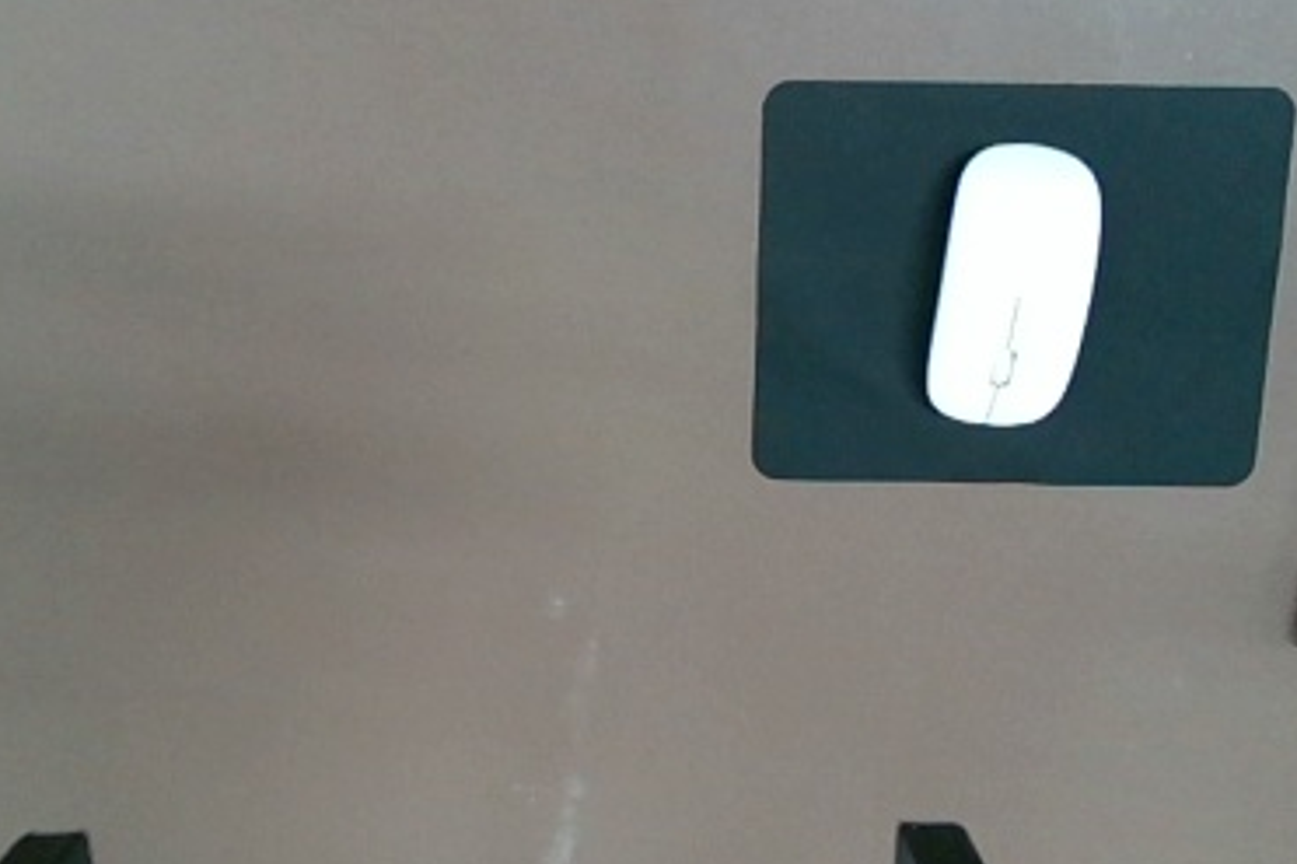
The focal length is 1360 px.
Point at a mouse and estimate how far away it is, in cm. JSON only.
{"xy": [1015, 288], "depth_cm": 53.6}
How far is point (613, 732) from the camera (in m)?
0.598
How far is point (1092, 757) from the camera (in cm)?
59.4
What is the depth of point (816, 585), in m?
0.580
